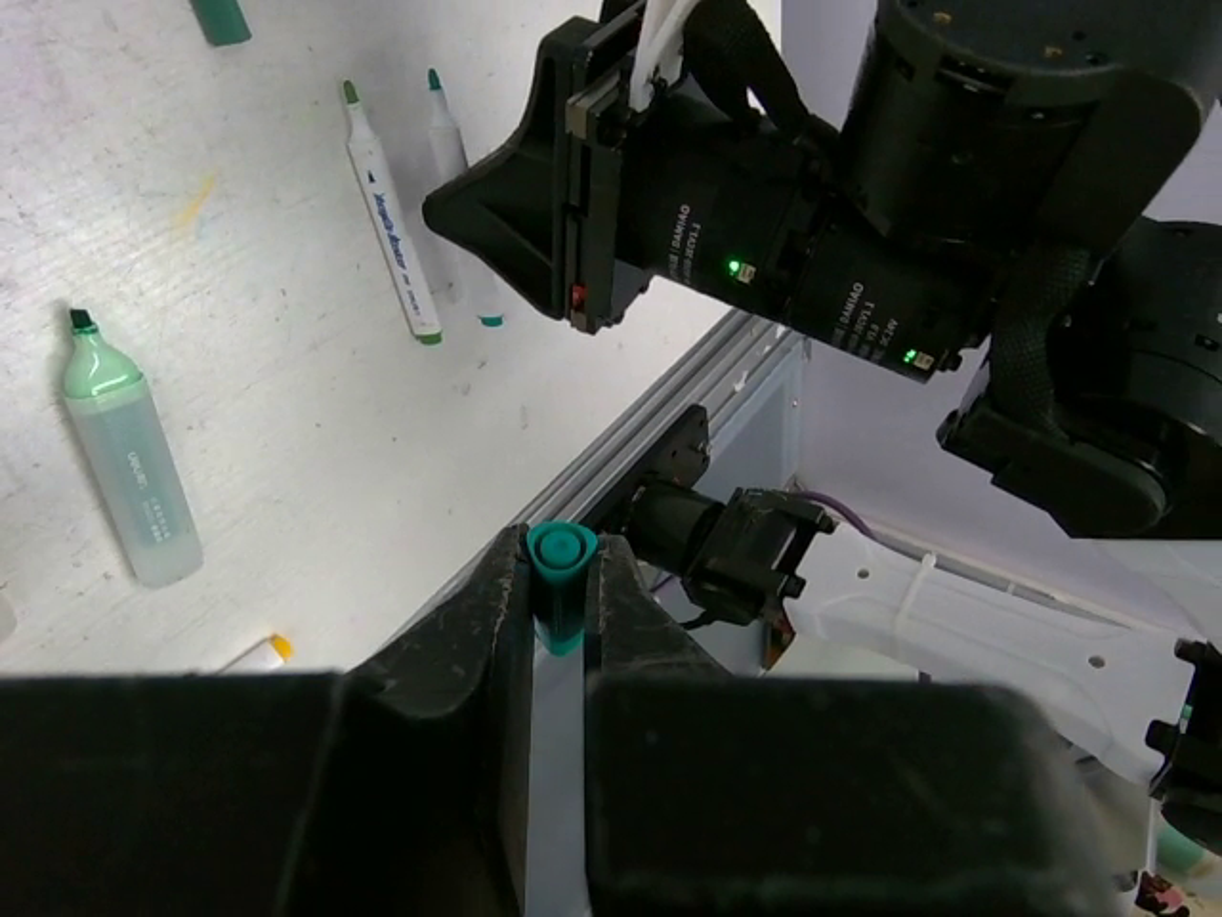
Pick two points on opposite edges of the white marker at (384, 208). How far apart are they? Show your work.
True size ≈ 10.8 cm
Edge pixels: (344, 86), (429, 343)
Size in pixels = sqrt((429 - 344)^2 + (343 - 86)^2) = 271 px
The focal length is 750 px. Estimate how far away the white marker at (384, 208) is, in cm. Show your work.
Depth = focal length * true size / size in pixels = 750 * 10.8 / 271 = 29.9 cm
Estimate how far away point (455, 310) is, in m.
0.360
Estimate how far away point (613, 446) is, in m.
0.518
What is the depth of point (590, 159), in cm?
21.5
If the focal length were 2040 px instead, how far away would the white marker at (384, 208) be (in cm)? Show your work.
Depth = focal length * true size / size in pixels = 2040 * 10.8 / 271 = 81.3 cm
